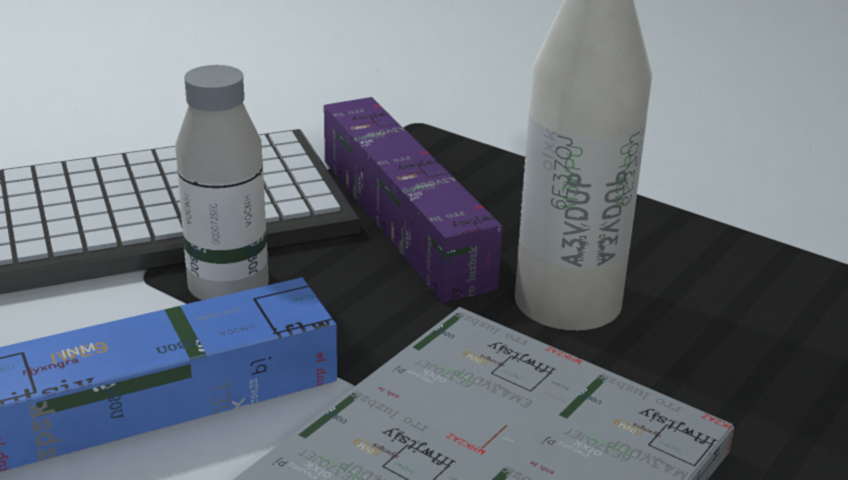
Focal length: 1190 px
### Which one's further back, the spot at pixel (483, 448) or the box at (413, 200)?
the box at (413, 200)

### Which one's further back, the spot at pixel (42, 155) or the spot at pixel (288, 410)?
the spot at pixel (42, 155)

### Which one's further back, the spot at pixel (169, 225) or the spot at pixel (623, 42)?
the spot at pixel (169, 225)

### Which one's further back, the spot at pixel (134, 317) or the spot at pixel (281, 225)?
the spot at pixel (281, 225)

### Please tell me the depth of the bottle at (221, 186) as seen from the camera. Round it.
62 centimetres

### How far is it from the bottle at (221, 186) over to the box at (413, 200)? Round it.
11 centimetres

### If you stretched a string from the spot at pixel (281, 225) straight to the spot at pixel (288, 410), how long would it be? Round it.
15 centimetres

